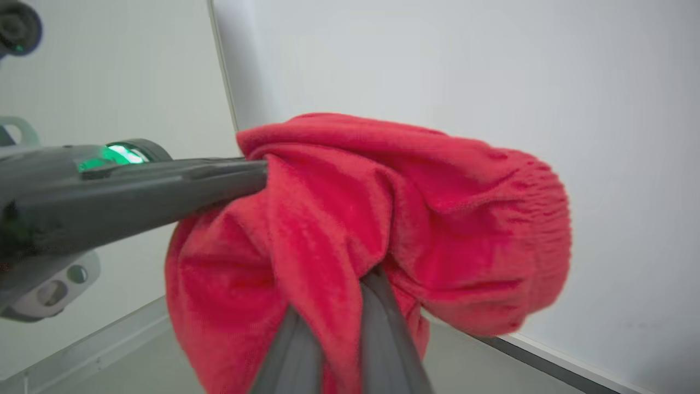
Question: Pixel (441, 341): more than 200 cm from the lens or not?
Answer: no

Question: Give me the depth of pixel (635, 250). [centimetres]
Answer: It's roughly 38.8 cm from the lens.

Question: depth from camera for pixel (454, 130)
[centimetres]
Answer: Its depth is about 50.5 cm.

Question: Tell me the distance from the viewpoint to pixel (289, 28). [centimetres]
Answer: 68.1 cm from the camera.

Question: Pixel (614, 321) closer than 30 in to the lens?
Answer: yes

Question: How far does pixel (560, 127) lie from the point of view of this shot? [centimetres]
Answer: 39.5 cm or so.

